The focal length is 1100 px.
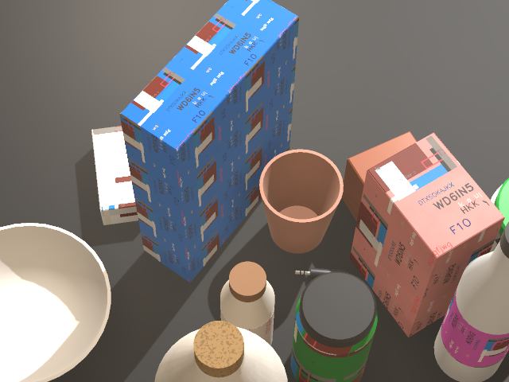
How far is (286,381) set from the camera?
2.357 feet

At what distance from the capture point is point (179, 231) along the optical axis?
0.925m

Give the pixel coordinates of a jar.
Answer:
(333, 329)

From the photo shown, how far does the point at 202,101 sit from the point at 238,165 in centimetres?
12.8

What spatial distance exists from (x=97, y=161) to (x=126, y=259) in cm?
9.8

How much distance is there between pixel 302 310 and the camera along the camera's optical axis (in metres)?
0.855

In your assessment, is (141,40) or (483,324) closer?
(483,324)

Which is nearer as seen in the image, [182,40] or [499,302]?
[499,302]

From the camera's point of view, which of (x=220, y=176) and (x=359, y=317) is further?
(x=220, y=176)

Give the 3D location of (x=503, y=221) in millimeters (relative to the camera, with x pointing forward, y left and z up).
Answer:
(888, -202, -25)

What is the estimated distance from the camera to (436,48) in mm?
1140

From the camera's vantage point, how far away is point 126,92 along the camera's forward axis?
43.68 inches

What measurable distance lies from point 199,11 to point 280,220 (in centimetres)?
30.8

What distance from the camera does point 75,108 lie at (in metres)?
1.099

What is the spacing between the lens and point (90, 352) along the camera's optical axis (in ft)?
3.195

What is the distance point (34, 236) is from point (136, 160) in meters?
0.177

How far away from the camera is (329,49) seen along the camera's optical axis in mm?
1138

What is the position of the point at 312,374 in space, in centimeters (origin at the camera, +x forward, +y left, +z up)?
(91.2, -4.8, -15.3)
